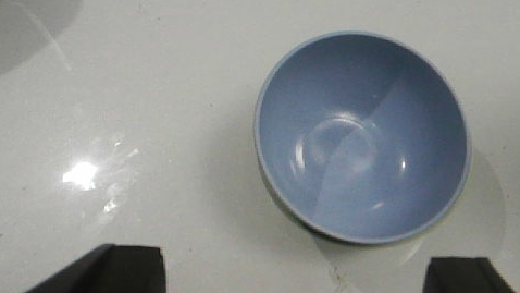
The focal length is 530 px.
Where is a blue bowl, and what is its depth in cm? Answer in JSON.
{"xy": [362, 143], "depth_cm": 38.0}
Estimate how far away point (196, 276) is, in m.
0.364
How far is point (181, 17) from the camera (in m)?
0.439
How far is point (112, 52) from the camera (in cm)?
42.9
